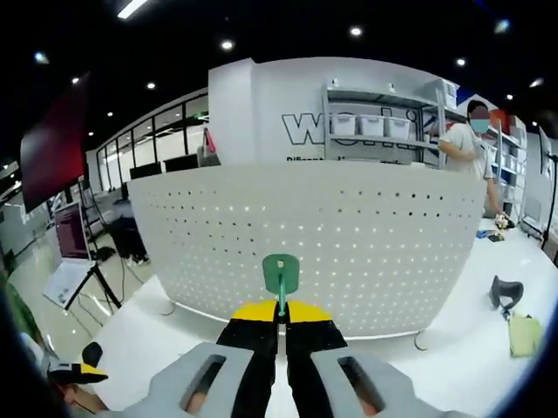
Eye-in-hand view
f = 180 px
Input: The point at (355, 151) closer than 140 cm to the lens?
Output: no
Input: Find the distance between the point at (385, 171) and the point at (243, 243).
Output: around 23.2 cm
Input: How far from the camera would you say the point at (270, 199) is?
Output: around 24.9 cm
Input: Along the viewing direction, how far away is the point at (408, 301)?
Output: around 26.2 cm
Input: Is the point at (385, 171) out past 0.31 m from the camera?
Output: no
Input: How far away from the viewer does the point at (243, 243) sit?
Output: around 28.7 cm
